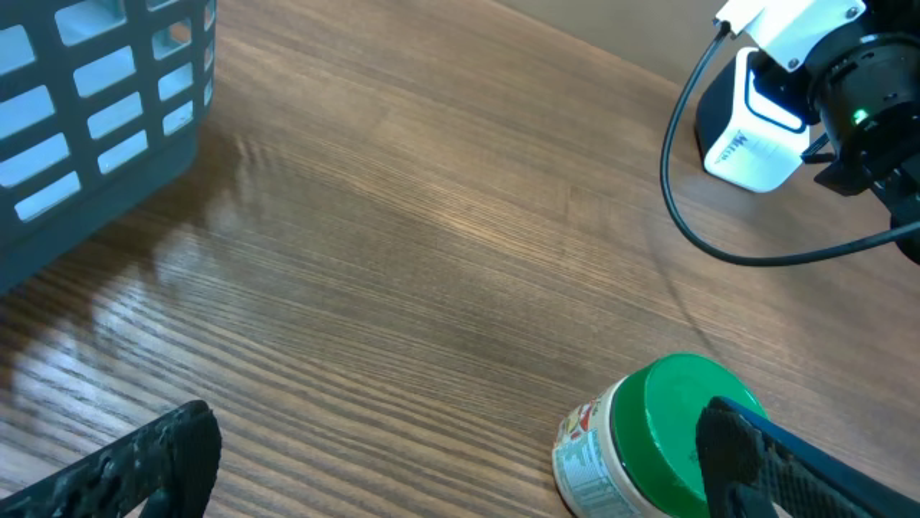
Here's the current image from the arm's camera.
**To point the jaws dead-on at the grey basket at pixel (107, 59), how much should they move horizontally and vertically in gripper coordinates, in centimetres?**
13.3 centimetres to the left; 6.3 centimetres up

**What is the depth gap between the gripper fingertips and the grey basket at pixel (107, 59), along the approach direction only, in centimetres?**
11.9 centimetres

